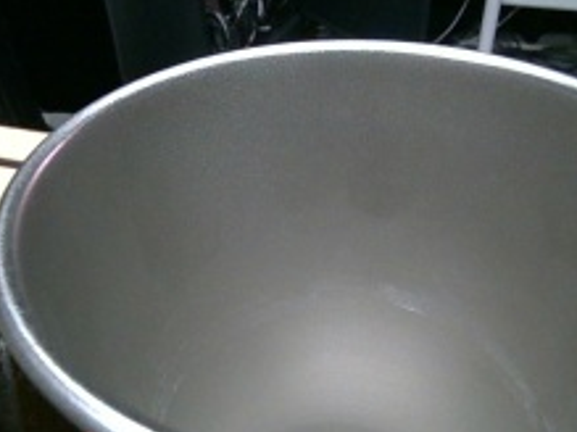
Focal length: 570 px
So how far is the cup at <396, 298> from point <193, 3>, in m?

Around 1.378 m.

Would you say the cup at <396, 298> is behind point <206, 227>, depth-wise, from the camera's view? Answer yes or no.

yes

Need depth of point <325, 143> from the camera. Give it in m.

Depth: 0.109 m.

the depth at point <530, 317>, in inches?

Point <530, 317> sits about 3.9 in away.

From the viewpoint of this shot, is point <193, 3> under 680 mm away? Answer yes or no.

no

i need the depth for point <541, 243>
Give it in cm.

Roughly 9.6 cm.

